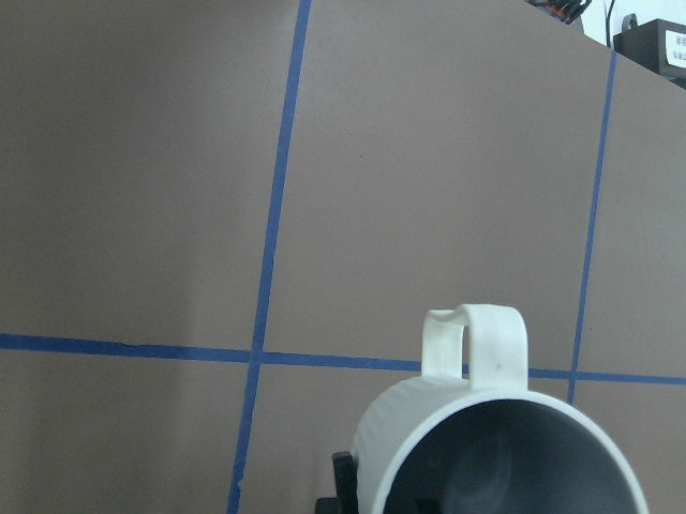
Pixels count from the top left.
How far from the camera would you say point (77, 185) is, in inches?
~14 in
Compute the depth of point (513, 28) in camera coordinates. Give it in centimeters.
~53 cm
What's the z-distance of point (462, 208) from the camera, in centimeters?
~50 cm
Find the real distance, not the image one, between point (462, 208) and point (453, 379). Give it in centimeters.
~33 cm
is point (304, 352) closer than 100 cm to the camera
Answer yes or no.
yes
